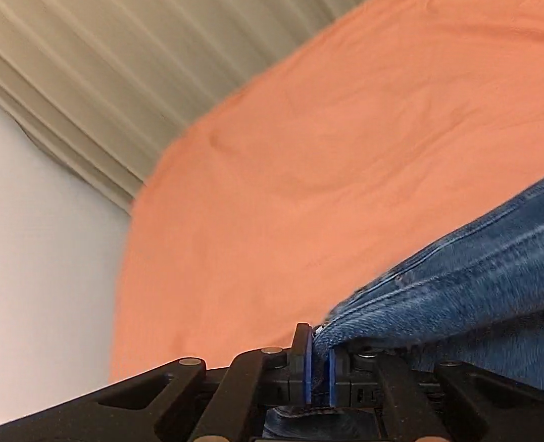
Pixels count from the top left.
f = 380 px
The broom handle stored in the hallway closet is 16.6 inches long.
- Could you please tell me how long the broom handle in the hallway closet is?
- 16.6 inches
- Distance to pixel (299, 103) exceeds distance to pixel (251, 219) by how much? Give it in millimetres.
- about 115 mm
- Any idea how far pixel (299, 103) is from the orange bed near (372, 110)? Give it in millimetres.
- about 168 mm
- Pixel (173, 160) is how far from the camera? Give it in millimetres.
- about 781 mm
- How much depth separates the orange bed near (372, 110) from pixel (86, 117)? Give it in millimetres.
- about 740 mm
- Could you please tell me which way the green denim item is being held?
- The denim item is actually blue, and it is held between the gripper's jaws.
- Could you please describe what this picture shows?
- A black gripper is holding a piece of blue denim over a broad orange fabric-covered surface, with a pale wall and beige folds of material in the background.
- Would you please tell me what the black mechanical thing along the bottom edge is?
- It is a gripper, with its jaws closed on some fabric.
